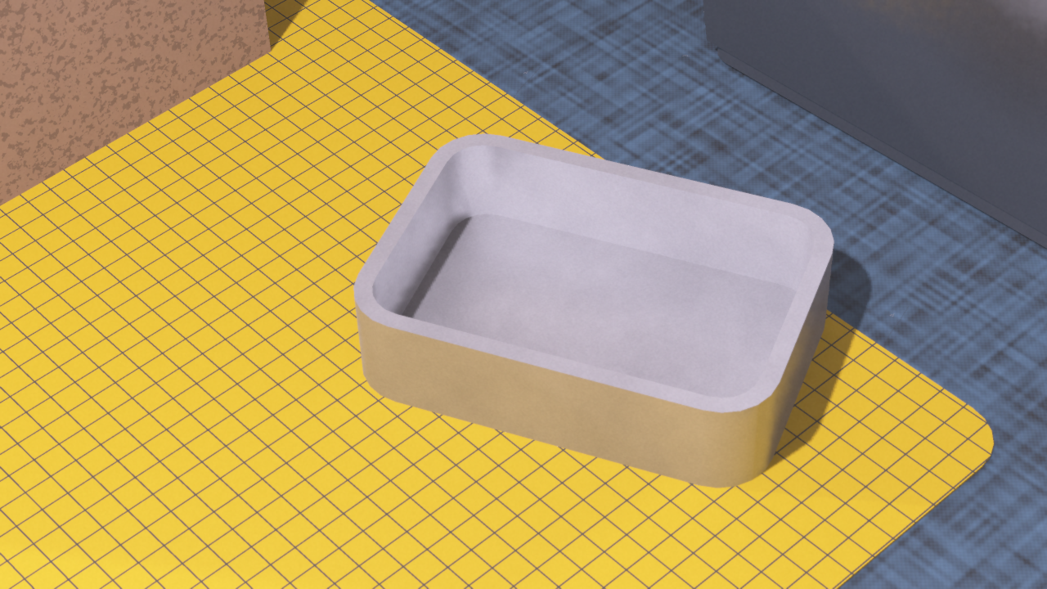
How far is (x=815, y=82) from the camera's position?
74.3cm

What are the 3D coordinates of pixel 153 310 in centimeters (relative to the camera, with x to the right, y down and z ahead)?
(-12.2, 0.5, 69.7)

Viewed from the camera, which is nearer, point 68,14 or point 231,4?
point 68,14

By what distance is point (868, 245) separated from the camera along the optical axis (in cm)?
71.1

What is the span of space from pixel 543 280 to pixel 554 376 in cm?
7.5

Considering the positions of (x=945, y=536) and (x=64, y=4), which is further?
(x=64, y=4)

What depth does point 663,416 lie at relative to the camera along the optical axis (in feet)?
2.042

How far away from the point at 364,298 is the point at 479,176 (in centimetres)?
7.9

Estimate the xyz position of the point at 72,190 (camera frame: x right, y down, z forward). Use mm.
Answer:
(-158, -37, 740)

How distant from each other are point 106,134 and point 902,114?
0.280 meters

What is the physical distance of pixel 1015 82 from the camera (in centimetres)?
66.1

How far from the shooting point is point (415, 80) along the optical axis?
778 millimetres

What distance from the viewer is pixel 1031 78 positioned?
654mm

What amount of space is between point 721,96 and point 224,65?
183 mm

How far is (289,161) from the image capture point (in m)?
0.748

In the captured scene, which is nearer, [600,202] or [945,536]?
[945,536]

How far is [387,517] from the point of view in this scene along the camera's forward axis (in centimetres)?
63.3
